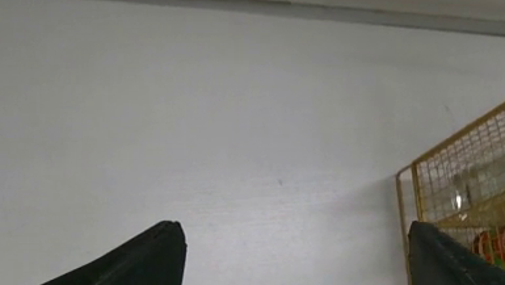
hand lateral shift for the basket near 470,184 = right: 17 cm
